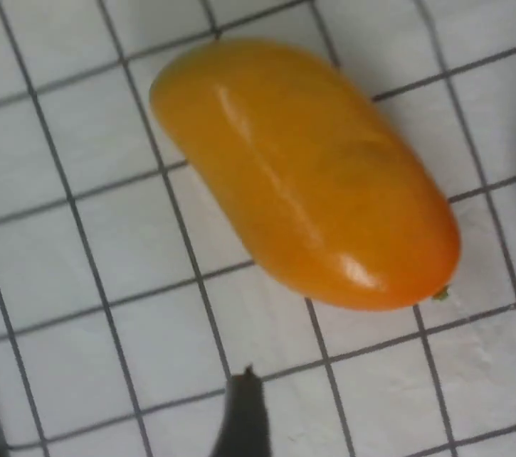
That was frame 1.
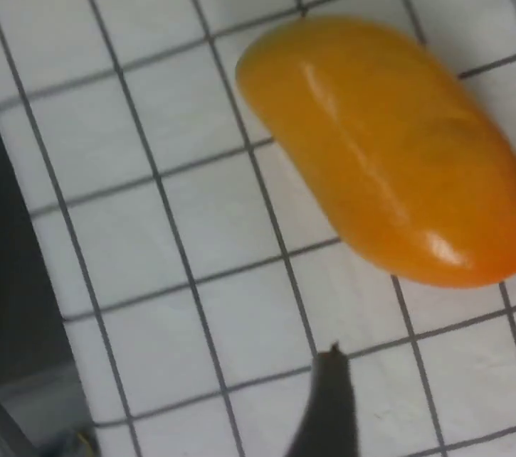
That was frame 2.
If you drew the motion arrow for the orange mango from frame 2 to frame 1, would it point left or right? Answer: left
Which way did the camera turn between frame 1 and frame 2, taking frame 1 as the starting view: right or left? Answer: left
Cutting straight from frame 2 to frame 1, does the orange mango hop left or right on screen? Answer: left
